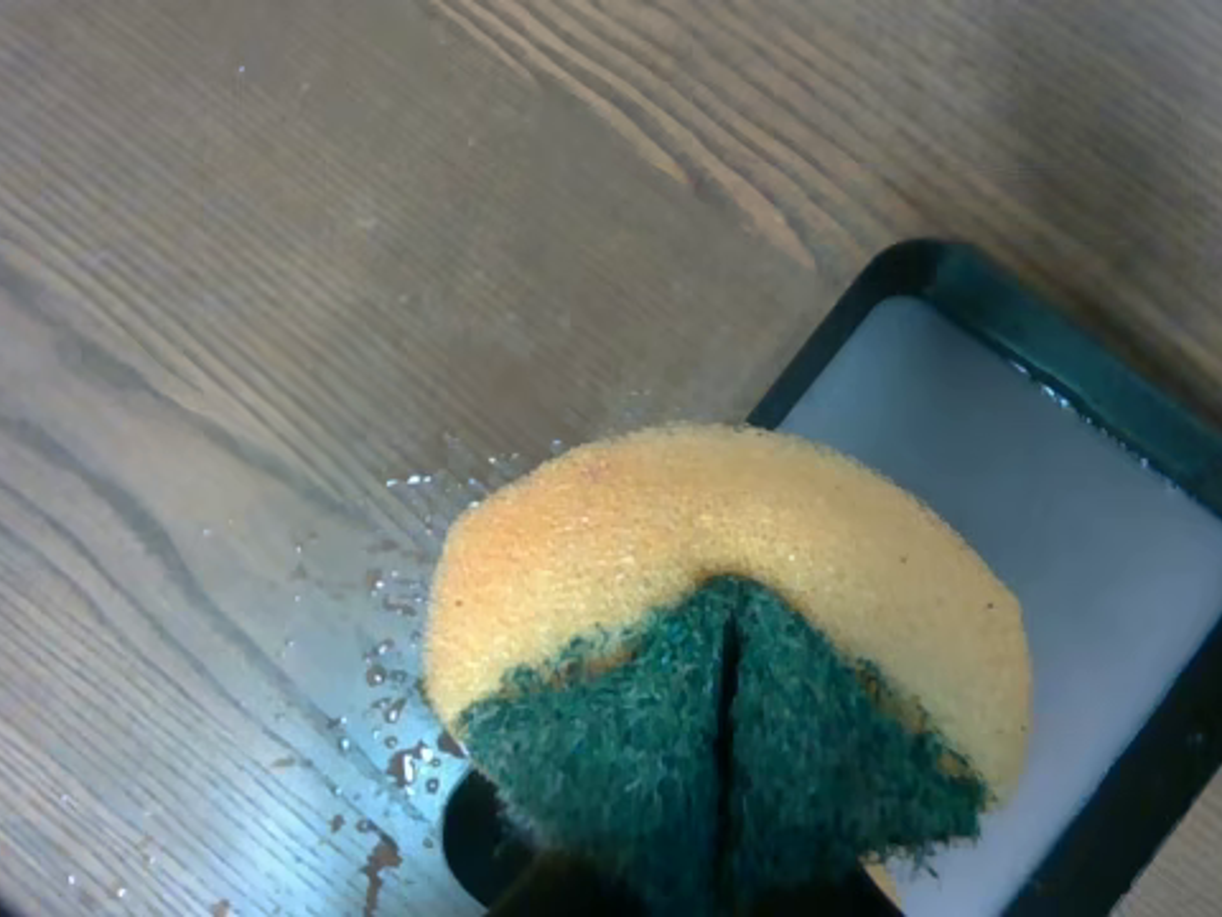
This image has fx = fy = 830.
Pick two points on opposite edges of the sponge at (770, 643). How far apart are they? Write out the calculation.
True size ≈ 5.3 cm
Edge pixels: (465, 739), (992, 575)
Size in the image = √((992 - 465)² + (739 - 575)²) = 552 px
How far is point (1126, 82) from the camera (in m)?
0.325
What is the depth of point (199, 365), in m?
0.332
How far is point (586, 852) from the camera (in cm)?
6.2
